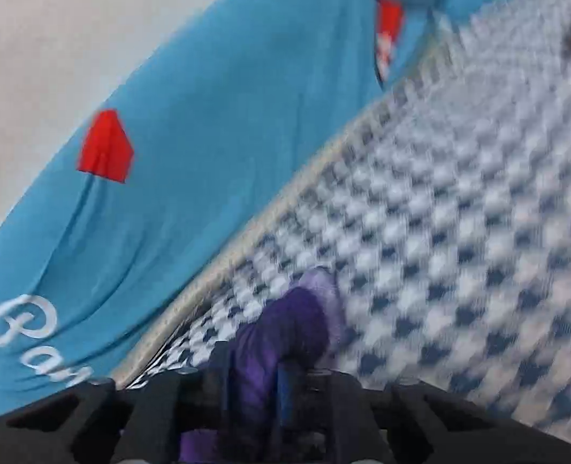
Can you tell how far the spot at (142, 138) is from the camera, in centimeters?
30.9 cm, roughly.
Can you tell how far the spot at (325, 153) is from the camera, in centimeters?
33.5 cm, roughly.
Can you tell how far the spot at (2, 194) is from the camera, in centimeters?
34.5 cm, roughly.
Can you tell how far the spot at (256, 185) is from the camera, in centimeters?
33.1 cm, roughly.
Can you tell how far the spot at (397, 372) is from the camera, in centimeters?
17.9 cm, roughly.
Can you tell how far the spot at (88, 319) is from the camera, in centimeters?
31.6 cm, roughly.
